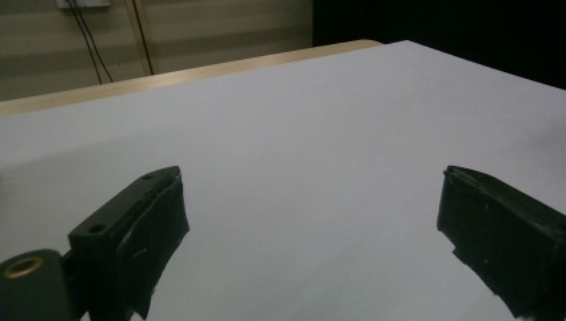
The range offset of the spot at pixel (99, 34) beyond the spot at pixel (222, 72) is 72cm.
Of the spot at pixel (36, 193) and the spot at pixel (431, 157), the camera is closer to the spot at pixel (36, 193).
In the depth comparison of the spot at pixel (31, 19) and the spot at pixel (111, 62), the closer one is the spot at pixel (31, 19).
The spot at pixel (116, 161) is at a depth of 25cm.
Between the spot at pixel (36, 193) and the spot at pixel (111, 62), the distance is 128cm.
